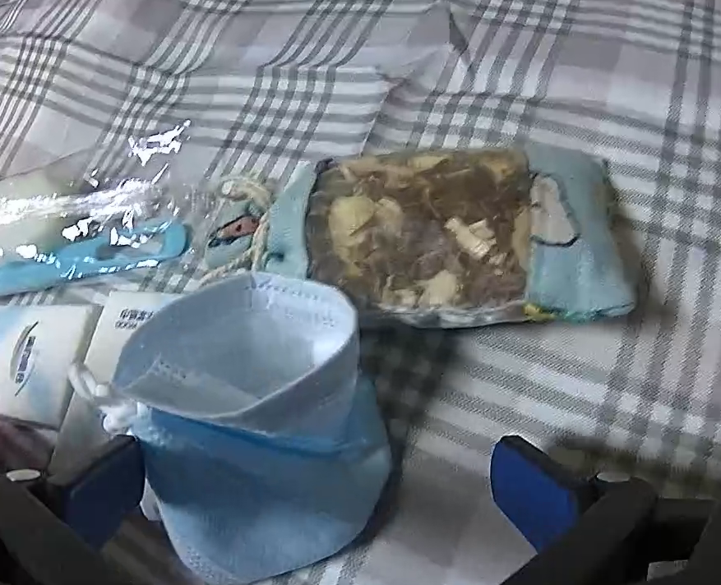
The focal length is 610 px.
- What's farther from the viewpoint: the surface at (431, 103) or the surface at (307, 309)?
- The surface at (431, 103).
- Could you estimate how far the surface at (524, 191) is from the camera? Answer in millimetres. Roughly is fine.
- Around 164 millimetres.
- The surface at (347, 265) to the surface at (701, 186), how far? Answer in millimetres. Roughly is fine.
- Around 125 millimetres.
- Which is farther out, the surface at (347, 265) or the surface at (683, 25)?
- The surface at (683, 25).
- What distance separates the surface at (683, 25) from the surface at (354, 68)? Answer in millimetres. Roughly is fine.
- Around 151 millimetres.
- From the viewpoint of this shot, is the surface at (354, 68) under 110 millimetres away? Yes or no?
- No.
- Please report the distance between the lens and the surface at (701, 186). Answer in millimetres. Roughly is fine.
- Around 185 millimetres.
